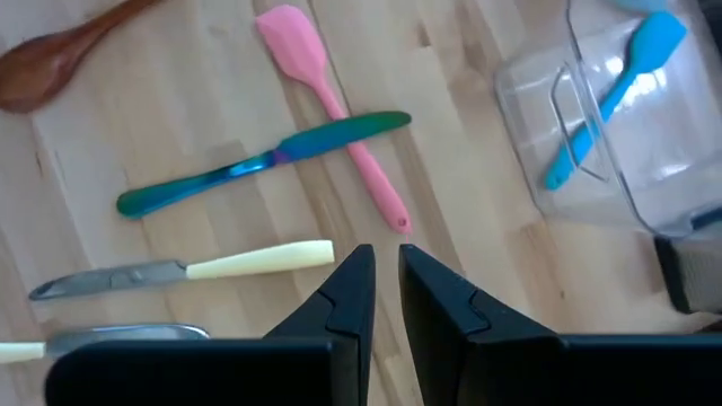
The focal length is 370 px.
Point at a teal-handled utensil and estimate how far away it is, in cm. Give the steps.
Pixel: (317, 141)
Edges: (117, 210), (404, 112)
Span in the image = √((404 − 117)² + (210 − 112)²) = 303 px
Physical span ≈ 22.7 cm
Depth = focal length × physical span ÷ span in the image = 370 × 22.7 ÷ 303 = 27.7 cm
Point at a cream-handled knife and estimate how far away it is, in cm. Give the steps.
Pixel: (307, 254)
Edges: (31, 292), (333, 251)
Span in the image = √((333 − 31)² + (292 − 251)²) = 305 px
Physical span ≈ 21.6 cm
Depth = focal length × physical span ÷ span in the image = 370 × 21.6 ÷ 305 = 26.2 cm
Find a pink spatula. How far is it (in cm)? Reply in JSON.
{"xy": [287, 28], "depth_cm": 29.1}
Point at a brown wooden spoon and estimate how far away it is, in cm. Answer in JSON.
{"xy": [38, 65], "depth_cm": 25.8}
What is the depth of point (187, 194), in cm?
27.5
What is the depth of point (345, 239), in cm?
29.2
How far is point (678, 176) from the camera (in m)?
0.337
